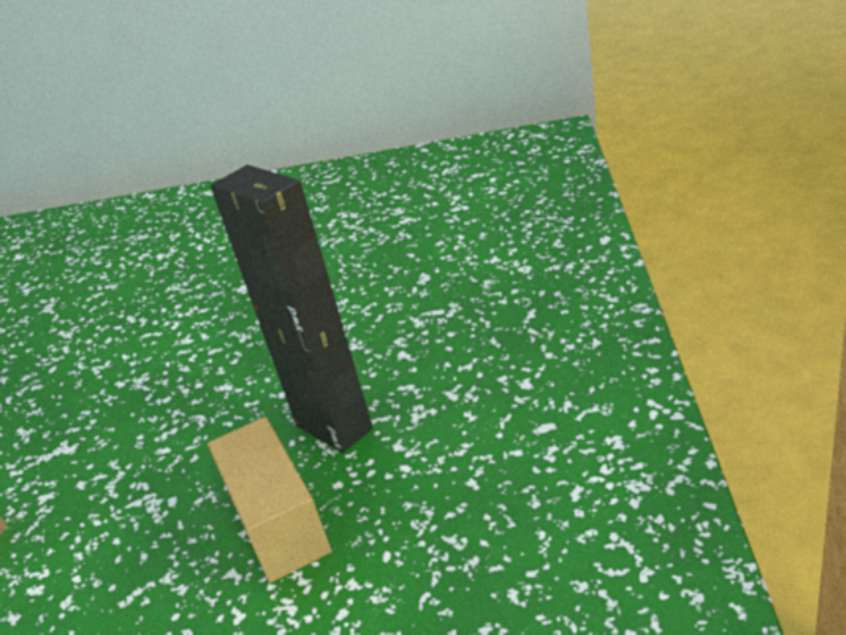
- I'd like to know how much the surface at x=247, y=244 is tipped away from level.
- 90°
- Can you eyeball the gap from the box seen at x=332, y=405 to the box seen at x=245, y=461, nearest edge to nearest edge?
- 2.8 centimetres
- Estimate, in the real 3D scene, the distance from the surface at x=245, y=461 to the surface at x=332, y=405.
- 6.1 centimetres
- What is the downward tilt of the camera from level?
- 34°
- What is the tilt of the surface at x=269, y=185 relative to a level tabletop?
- 0°
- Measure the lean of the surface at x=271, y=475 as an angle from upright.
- 90°
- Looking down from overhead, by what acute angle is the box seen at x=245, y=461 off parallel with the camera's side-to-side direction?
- 64°
